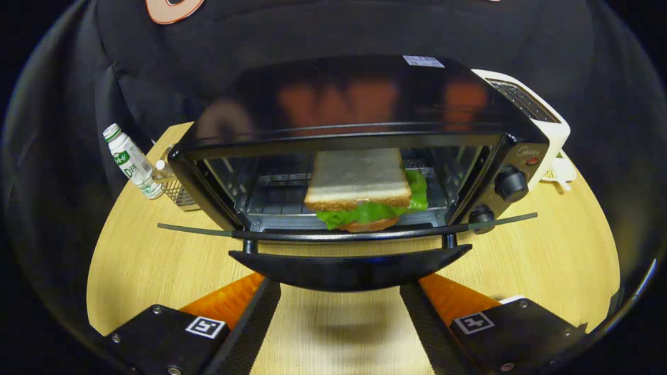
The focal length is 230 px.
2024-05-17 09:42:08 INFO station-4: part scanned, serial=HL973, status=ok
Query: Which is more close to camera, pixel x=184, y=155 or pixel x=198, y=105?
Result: pixel x=184, y=155
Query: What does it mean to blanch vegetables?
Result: Boil them briefly, then cool them quickly
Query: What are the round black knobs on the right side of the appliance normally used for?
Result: Adjusting its settings, such as heat or time
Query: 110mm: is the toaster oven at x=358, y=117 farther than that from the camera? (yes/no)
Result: yes
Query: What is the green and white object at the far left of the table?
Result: A bottle
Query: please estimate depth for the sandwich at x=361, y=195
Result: 210mm
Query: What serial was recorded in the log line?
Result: HL973
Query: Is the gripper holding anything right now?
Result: No, the gripper doesn't appear to be holding anything.
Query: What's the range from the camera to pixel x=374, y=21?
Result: 420mm
